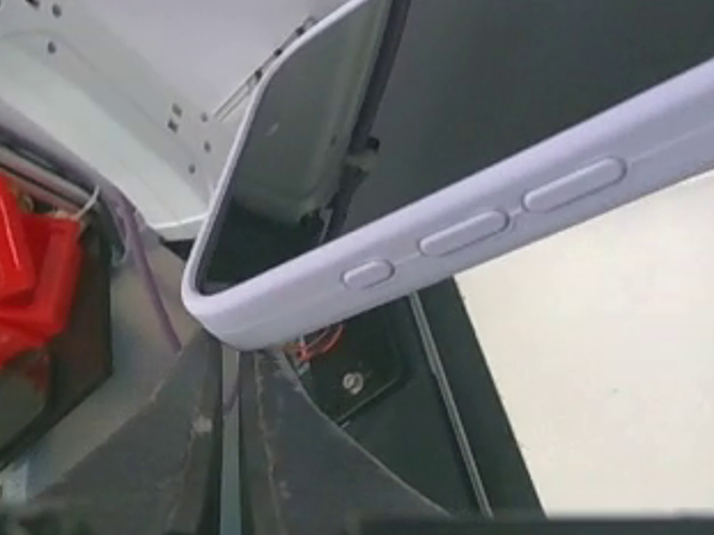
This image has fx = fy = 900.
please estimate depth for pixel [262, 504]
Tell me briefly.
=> The depth is 7.9 cm.
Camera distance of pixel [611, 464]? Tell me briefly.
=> It's roughly 44.6 cm from the lens.
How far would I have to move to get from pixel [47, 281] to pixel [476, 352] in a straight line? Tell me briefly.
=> I'd say 50.2 cm.
